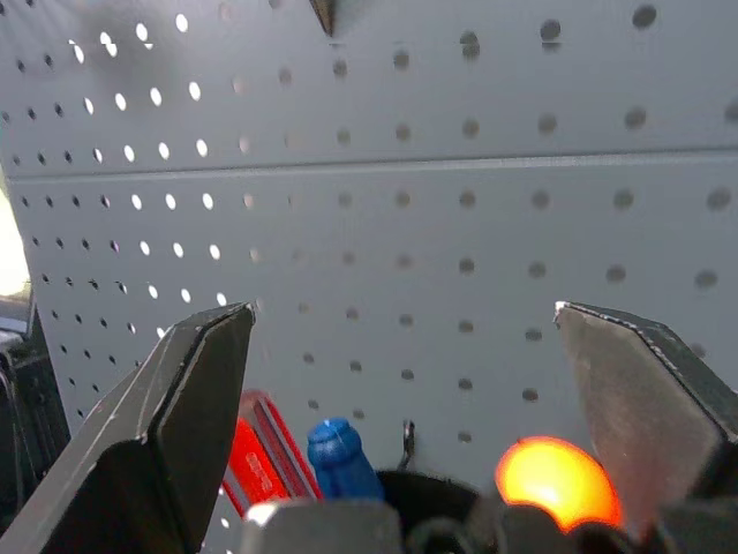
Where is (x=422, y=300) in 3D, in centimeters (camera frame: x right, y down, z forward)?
(2.7, 1.0, 22.8)

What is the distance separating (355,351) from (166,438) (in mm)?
192

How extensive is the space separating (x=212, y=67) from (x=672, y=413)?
25.3cm

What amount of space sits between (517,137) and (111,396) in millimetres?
177

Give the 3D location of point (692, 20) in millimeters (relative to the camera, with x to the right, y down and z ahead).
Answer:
(114, -92, 159)

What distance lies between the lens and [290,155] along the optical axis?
0.236m

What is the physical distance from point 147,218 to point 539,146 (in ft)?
0.772

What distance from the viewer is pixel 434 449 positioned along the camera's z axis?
0.815 ft

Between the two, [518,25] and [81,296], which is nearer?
[518,25]

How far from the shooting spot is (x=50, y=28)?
0.919 feet

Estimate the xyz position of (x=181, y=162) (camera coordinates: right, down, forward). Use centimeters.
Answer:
(-11.0, -6.9, 26.6)

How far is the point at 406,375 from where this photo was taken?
9.60 inches

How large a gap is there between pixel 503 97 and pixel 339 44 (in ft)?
0.262

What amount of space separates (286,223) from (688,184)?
18.5 cm

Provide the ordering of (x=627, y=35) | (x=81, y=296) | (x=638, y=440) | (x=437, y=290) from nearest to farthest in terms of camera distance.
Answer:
(x=638, y=440), (x=627, y=35), (x=437, y=290), (x=81, y=296)

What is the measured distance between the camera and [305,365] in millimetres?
271

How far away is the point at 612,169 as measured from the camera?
0.594 ft

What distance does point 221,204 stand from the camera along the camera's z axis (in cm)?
26.2

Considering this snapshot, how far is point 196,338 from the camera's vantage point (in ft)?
0.254

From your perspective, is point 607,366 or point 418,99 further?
point 418,99

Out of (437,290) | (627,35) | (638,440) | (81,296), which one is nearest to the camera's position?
(638,440)

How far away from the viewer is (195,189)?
26.7 centimetres
